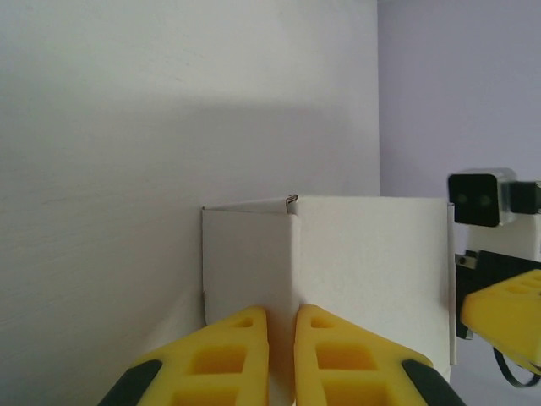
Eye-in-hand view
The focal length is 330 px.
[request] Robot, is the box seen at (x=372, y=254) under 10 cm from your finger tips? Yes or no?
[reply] Yes
